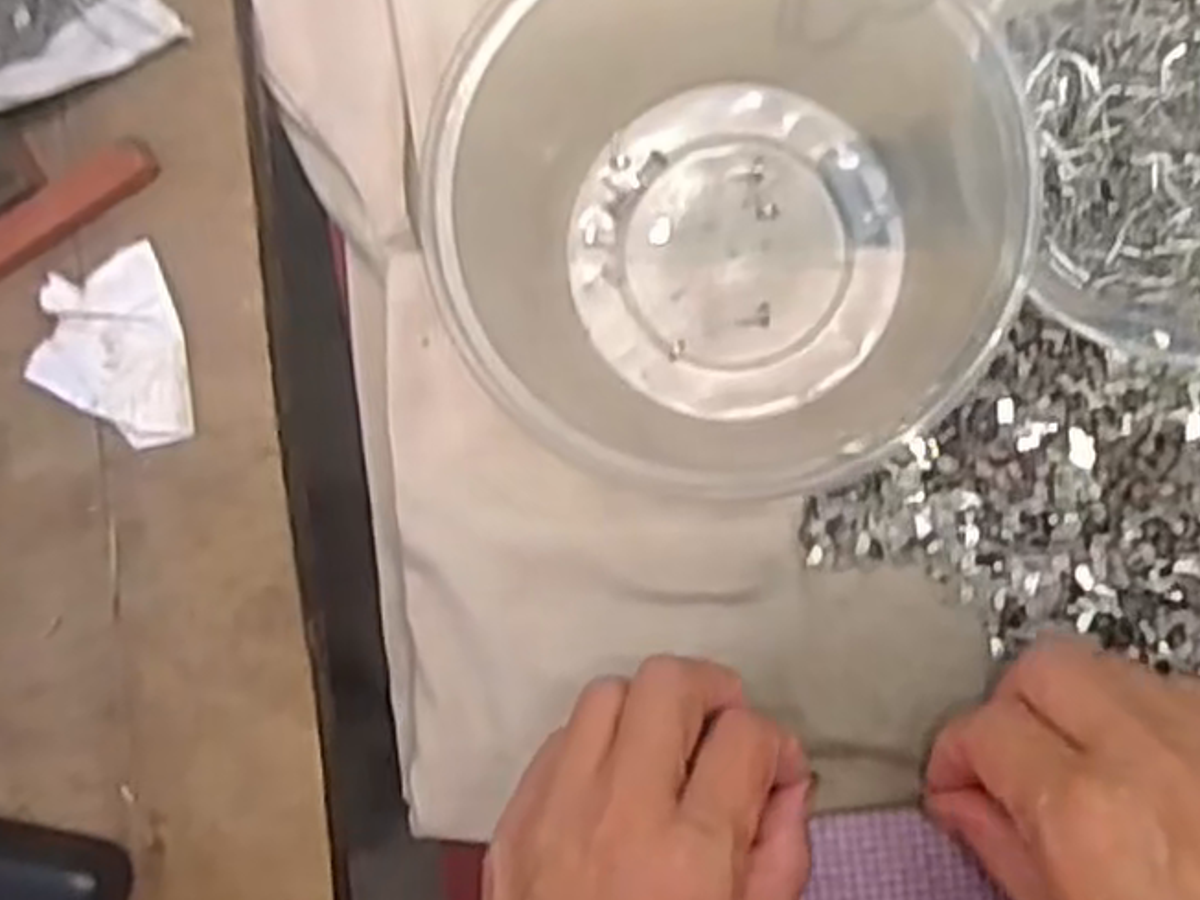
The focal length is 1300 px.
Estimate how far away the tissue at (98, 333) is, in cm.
36.3
